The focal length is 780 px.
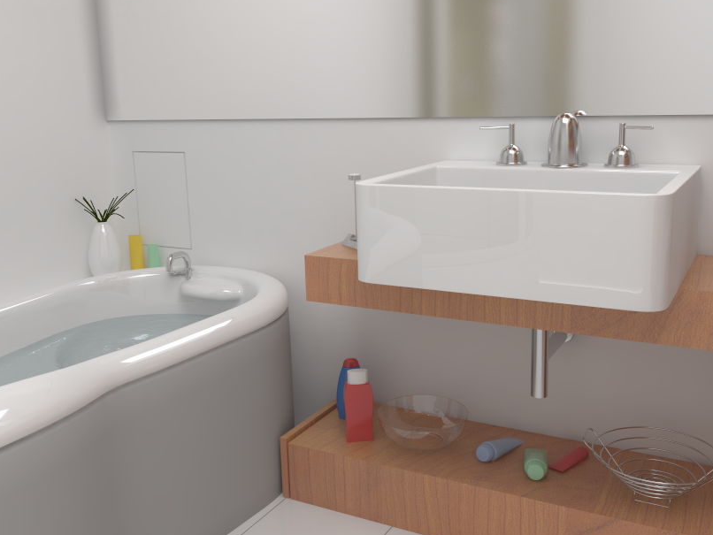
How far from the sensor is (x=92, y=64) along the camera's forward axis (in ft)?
8.74

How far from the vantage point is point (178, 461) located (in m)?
1.87

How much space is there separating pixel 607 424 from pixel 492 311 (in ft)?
1.85

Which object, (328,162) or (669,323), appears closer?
(669,323)

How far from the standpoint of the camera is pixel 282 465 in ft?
7.26

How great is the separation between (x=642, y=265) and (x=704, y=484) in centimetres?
65

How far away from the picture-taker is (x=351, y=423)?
7.12 ft

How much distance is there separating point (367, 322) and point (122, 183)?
1054mm

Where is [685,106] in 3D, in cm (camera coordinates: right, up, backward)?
(77, 38, -184)

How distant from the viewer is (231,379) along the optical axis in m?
2.01

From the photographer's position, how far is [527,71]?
6.55 feet

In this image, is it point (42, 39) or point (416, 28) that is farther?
point (42, 39)

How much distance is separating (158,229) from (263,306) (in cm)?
79

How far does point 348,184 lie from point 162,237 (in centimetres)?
79

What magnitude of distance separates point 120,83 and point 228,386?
1.25m

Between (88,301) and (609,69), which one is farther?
(88,301)

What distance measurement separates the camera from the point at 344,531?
2.06 metres

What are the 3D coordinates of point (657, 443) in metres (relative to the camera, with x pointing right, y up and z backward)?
(0.78, -0.46, -2.05)

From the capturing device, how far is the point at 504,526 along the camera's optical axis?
1912mm

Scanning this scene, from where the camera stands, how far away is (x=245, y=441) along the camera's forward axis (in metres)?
2.08

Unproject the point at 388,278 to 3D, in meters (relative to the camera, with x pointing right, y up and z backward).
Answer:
(0.07, -0.02, -1.70)

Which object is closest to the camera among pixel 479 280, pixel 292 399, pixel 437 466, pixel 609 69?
pixel 479 280

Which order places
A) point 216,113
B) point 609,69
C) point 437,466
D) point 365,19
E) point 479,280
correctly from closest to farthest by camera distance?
point 479,280 → point 609,69 → point 437,466 → point 365,19 → point 216,113
